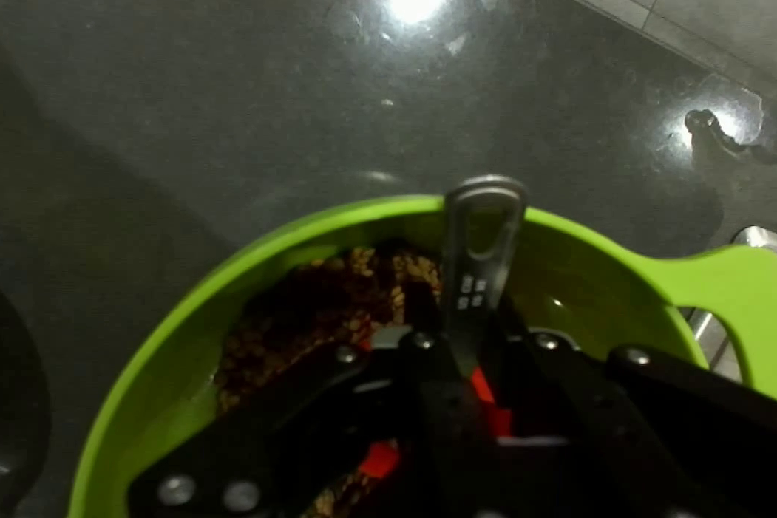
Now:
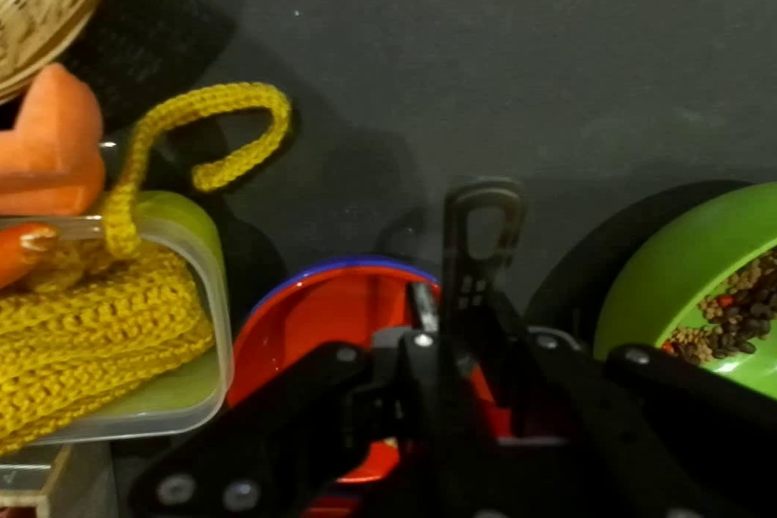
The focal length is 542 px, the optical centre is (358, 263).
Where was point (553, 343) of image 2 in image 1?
on the gripper
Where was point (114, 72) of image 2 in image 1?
out of view
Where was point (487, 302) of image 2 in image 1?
on the gripper
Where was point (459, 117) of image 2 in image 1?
[14, 23]
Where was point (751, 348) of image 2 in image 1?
hidden
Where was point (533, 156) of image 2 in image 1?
[128, 116]
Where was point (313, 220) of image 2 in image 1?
out of view
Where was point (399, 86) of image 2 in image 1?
out of view
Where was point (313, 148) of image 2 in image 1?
out of view
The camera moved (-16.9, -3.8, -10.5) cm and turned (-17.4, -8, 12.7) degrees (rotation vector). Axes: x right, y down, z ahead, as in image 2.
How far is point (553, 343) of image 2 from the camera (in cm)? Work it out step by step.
Same point in image 1: it moves with the camera, so can't triangulate
Estimated depth ~ 12.7 cm
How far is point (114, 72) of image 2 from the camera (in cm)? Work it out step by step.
Same point in image 1: out of view, so can't triangulate
Estimated depth ~ 25.6 cm
